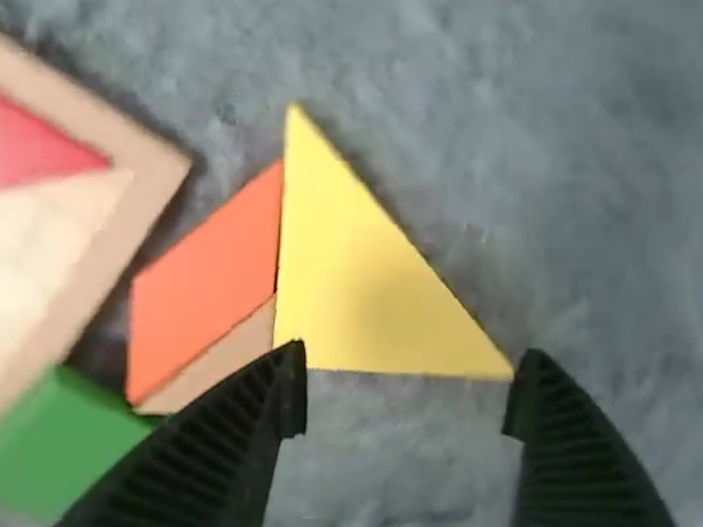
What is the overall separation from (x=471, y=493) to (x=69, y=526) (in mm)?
136

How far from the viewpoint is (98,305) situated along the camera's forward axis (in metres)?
0.153

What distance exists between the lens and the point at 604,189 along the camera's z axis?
0.545 ft

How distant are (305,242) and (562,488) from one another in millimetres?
83

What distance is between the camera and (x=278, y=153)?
0.149m

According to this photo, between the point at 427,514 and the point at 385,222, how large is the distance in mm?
92

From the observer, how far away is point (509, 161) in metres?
0.160

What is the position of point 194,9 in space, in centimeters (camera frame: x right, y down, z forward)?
(-3.7, -5.9, 13.9)

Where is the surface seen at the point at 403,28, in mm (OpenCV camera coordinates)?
(13, -58, 148)

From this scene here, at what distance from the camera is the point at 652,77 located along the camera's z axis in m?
0.160

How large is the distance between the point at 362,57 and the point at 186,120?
4.6 centimetres

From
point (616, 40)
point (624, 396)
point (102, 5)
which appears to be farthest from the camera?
point (624, 396)

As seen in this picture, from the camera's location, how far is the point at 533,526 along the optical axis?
0.083 m

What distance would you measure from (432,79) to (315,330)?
71 millimetres

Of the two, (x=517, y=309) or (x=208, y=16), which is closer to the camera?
(x=208, y=16)

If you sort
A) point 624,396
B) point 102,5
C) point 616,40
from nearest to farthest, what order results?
point 102,5, point 616,40, point 624,396

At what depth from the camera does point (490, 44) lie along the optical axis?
0.500 ft

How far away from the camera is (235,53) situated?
0.143 meters

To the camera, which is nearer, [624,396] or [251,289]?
[251,289]

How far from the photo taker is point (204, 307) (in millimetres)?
150

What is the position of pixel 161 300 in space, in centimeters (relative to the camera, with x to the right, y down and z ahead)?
(-4.7, 0.9, 14.8)

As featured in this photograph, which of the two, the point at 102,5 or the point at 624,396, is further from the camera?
the point at 624,396
